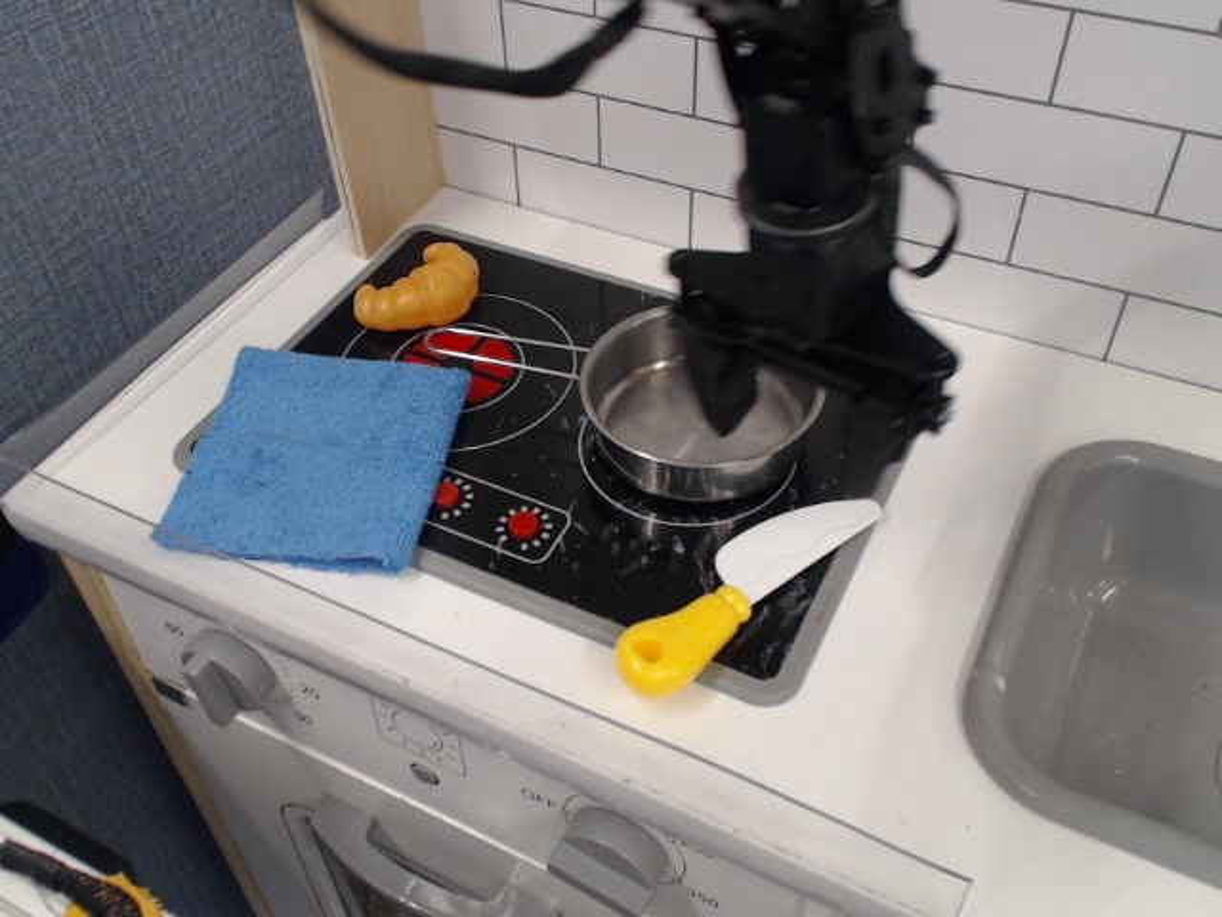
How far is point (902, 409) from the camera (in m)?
0.360
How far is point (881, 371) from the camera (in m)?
0.360
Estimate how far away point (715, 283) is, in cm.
38.0
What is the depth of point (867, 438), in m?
0.369
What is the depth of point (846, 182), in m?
0.323
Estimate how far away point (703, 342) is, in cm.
39.0
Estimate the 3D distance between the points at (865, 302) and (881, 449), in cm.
4.7
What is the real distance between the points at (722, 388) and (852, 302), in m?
0.063
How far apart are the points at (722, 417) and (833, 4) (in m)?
0.181
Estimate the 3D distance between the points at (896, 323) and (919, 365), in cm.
1.9
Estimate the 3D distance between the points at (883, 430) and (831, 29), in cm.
13.6
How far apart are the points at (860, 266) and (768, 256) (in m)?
0.030
